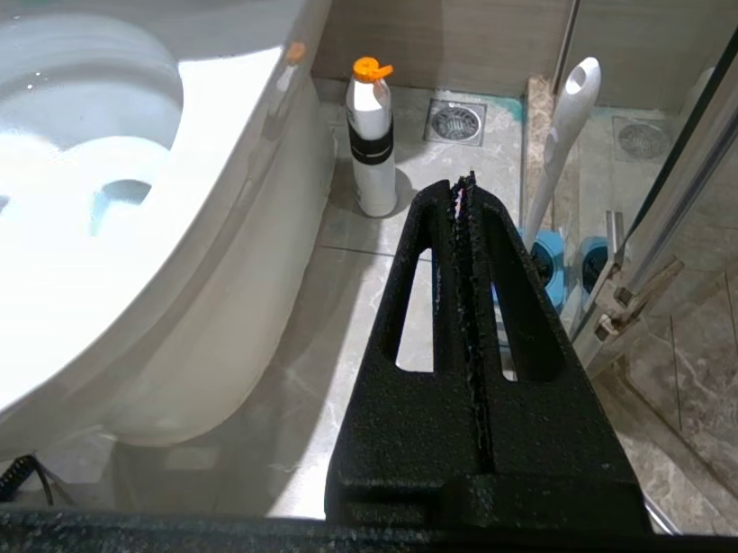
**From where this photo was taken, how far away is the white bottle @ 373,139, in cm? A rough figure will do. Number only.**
73

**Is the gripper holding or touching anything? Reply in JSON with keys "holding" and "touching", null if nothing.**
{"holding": null, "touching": null}

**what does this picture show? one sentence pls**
It's a view past a black gripper in a bathroom, looking down at a tiled floor between a white toilet and a glass panel.

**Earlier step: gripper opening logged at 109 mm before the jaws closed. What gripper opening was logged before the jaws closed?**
The logged gripper opening was 109 mm.

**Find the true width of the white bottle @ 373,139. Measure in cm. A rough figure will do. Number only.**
6

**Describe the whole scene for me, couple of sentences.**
A black gripper points forward over a tiled bathroom floor, with a glossy white toilet on the left and a glass panel with metal fittings on the right. Near the far wall there's a white container with an orange cap and a black band, a square floor drain, and a pale-handled tool standing in a blue holder.

